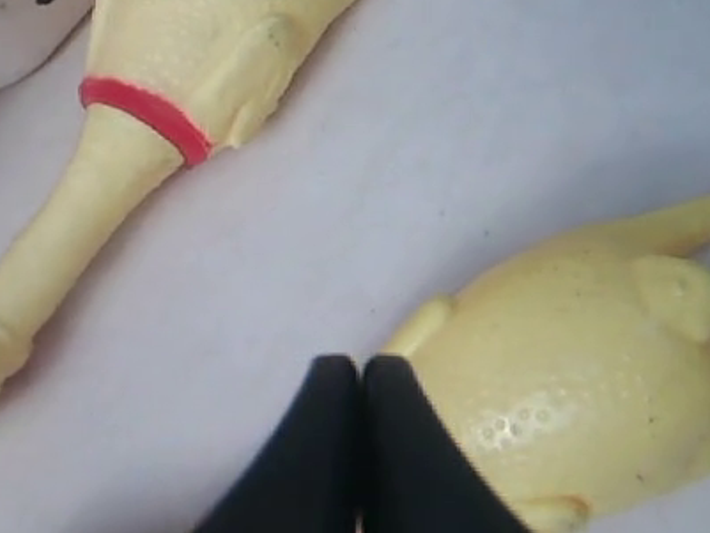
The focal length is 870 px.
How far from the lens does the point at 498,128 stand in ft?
1.140

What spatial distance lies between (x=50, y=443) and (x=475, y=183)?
18.6 centimetres

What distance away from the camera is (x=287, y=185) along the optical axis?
0.348m

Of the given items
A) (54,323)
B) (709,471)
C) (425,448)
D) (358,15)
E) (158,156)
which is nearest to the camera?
(425,448)

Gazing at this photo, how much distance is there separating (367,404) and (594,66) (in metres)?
0.285

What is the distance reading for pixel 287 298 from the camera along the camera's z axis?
0.335 m

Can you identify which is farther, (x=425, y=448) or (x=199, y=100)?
(x=199, y=100)

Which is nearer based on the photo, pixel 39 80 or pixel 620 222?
pixel 620 222

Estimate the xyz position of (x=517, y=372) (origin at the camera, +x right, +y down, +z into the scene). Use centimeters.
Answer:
(4.6, 3.0, 25.2)

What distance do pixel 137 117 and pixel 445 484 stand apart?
9.74 inches

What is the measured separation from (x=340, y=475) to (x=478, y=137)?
273 mm

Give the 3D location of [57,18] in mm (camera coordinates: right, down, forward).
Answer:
(-123, -102, 354)

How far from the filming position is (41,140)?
363mm

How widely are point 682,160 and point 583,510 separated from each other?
0.148 meters

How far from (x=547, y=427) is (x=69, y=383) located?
0.594 ft

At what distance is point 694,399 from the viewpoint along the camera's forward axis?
25.4cm

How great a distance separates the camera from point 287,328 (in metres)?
0.332

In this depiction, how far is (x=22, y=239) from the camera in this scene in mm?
306

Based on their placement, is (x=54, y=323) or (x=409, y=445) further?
(x=54, y=323)

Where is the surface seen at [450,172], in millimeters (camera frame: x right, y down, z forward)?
(38, -37, 344)

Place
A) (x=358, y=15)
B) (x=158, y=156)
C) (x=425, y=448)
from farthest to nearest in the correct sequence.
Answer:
(x=358, y=15) > (x=158, y=156) > (x=425, y=448)

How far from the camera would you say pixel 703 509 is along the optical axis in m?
0.303

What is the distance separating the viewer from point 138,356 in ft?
1.096
